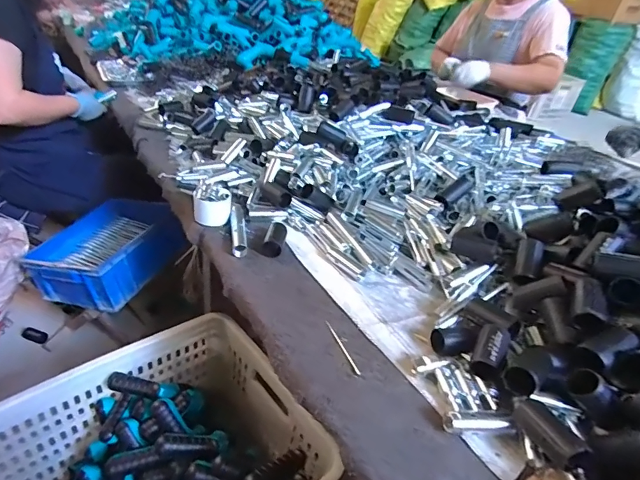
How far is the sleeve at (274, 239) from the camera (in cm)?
67.5
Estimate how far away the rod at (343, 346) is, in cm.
51.4
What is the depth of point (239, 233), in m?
0.688
